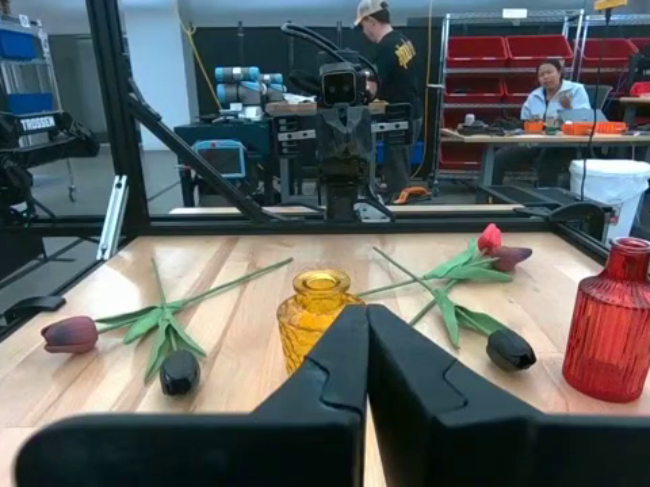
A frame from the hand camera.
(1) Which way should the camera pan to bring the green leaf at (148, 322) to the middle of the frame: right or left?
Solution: left
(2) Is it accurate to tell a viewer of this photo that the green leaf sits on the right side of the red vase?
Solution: no
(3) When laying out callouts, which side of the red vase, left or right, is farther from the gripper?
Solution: right
